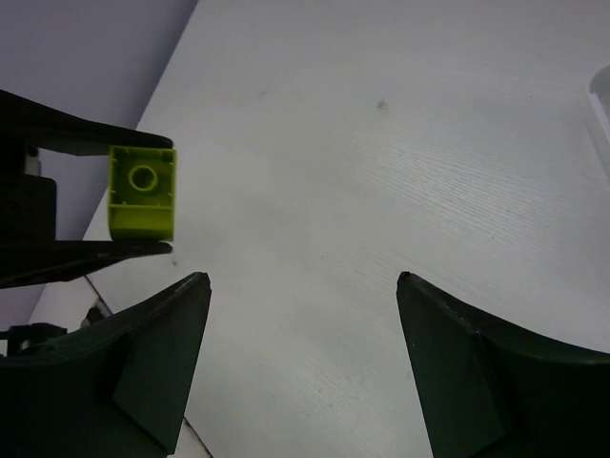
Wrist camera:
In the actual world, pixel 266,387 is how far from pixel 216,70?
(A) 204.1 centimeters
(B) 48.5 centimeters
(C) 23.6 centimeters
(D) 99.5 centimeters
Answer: (B) 48.5 centimeters
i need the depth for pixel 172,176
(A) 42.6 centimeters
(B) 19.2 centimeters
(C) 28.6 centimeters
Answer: (B) 19.2 centimeters
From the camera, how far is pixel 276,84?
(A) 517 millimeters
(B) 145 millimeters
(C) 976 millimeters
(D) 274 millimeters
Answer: (A) 517 millimeters
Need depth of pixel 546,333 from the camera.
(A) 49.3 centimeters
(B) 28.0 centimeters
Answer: (B) 28.0 centimeters
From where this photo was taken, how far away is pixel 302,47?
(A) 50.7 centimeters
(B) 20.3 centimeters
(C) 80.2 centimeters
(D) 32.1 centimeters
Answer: (A) 50.7 centimeters
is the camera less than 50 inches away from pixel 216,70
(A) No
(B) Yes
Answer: (B) Yes
